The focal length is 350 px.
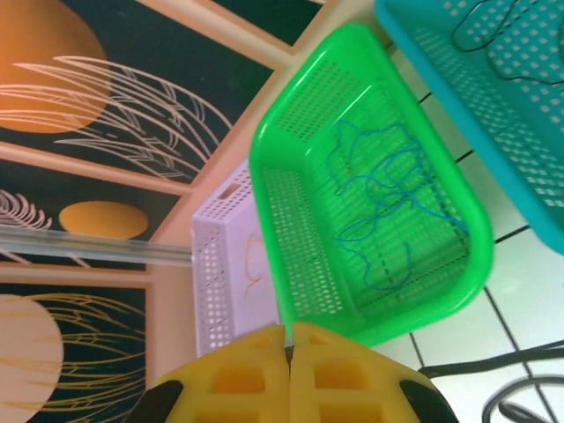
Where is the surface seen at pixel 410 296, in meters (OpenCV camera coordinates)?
(0.151, 0.096, 0.408)

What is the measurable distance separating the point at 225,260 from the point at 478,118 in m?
0.579

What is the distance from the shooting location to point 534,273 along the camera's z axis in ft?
1.037

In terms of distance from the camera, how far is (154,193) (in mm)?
718

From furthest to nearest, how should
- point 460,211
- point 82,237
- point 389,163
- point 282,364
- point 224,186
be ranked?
point 82,237 > point 224,186 > point 389,163 > point 460,211 > point 282,364

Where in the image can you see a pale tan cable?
[248, 263]

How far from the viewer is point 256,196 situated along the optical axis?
532mm

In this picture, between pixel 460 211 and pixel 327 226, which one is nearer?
pixel 460 211

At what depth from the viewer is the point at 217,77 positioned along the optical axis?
20.26 inches

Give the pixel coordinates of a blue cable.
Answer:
(388, 212)

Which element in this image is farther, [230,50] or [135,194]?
[135,194]

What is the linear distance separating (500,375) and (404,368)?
13.35 inches

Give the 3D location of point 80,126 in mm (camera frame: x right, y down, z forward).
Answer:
(-315, -139, 540)

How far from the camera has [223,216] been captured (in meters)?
0.767

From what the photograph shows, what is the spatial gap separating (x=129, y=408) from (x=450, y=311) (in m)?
0.696

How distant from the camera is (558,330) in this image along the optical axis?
11.68 inches

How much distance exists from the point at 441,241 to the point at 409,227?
45 mm

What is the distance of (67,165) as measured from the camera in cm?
60.3

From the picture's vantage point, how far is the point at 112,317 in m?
0.776
